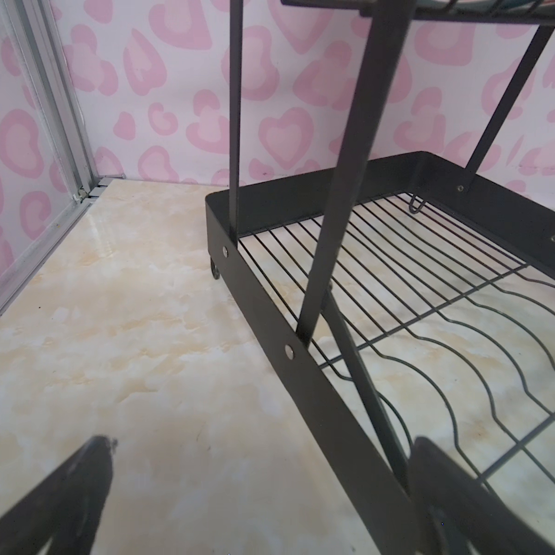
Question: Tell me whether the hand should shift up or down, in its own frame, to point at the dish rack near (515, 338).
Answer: down

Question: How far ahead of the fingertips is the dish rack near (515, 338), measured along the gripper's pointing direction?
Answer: about 0.144m

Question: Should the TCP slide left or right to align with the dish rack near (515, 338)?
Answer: right

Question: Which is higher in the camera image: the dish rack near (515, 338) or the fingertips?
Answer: the dish rack near (515, 338)

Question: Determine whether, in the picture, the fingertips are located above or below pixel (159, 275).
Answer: below

